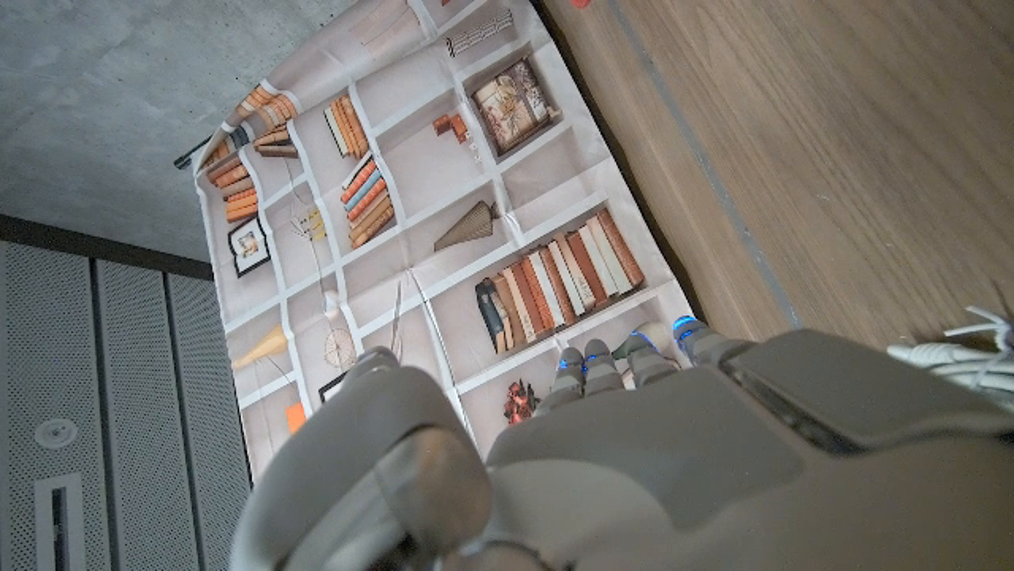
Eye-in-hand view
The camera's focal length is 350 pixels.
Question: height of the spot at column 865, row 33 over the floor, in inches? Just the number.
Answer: 0.0

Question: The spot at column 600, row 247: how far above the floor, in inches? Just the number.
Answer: 3.6

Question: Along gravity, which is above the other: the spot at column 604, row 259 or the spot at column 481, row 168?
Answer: spot at column 481, row 168

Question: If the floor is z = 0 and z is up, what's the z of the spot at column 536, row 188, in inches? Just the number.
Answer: 5.8

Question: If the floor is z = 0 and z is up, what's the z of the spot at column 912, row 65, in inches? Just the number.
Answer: 0.0

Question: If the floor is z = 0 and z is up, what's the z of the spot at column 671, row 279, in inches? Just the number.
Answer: 0.9

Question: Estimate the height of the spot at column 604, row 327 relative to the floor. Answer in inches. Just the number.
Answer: 5.2

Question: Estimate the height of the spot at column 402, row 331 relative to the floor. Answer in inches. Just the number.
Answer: 18.1

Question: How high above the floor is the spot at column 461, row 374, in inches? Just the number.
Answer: 14.7

